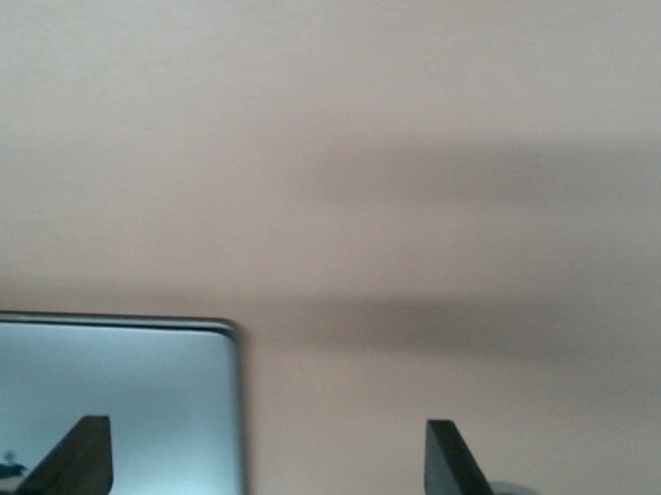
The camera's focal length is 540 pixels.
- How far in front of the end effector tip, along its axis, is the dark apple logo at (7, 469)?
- Projected onto the approach axis, the distance from the fingertips to the dark apple logo at (7, 469) comes to 16.6 cm.
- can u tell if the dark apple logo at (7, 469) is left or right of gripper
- Relative to my fingers, the dark apple logo at (7, 469) is on my left.
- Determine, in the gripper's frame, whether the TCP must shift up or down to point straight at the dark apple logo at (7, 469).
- In the gripper's own frame, pointing straight at the dark apple logo at (7, 469) requires the gripper to move down.
